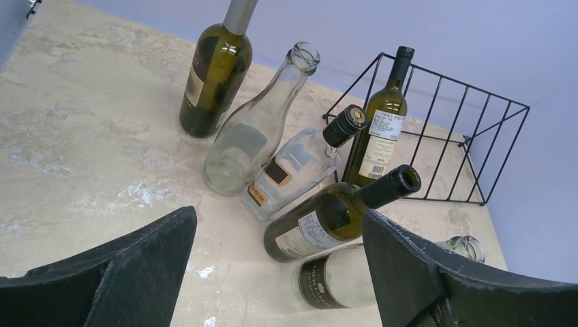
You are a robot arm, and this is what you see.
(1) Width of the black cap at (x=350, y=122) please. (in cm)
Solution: 2.6 centimeters
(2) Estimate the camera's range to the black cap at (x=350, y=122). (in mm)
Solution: 306 millimeters
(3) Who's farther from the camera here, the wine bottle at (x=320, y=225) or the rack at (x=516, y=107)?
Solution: the rack
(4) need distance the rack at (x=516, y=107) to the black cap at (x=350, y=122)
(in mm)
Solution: 819 millimeters
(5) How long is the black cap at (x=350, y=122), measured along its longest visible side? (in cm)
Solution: 5.3 centimeters
